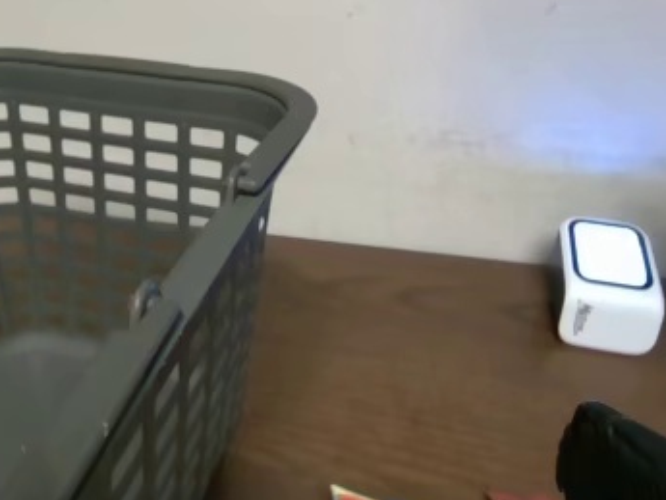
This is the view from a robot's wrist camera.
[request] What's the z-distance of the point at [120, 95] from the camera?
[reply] Its depth is about 41.7 cm.
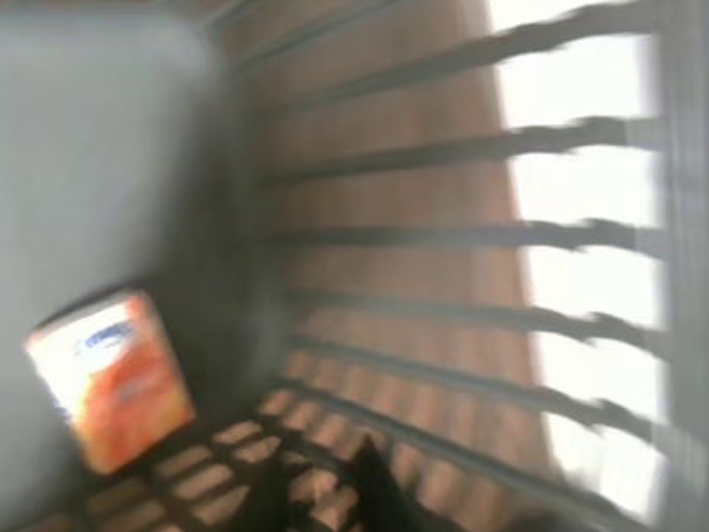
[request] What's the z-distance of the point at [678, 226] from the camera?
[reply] Its depth is about 17.8 cm.
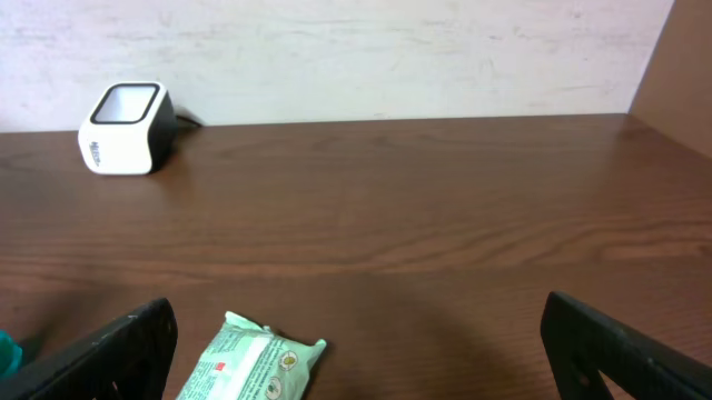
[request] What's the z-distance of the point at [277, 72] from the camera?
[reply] Its depth is about 55.9 cm.
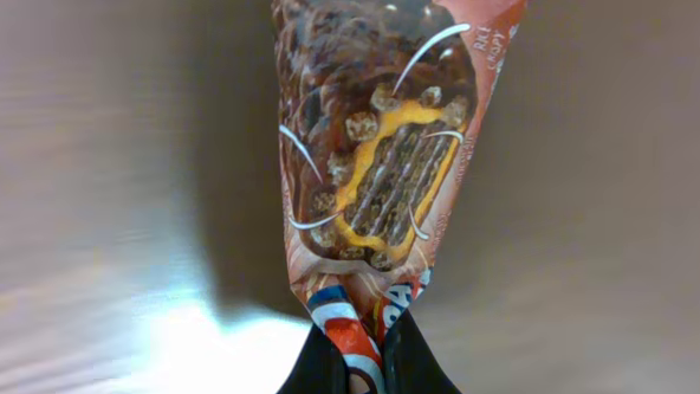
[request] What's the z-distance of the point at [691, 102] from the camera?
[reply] Its depth is about 9.6 cm.
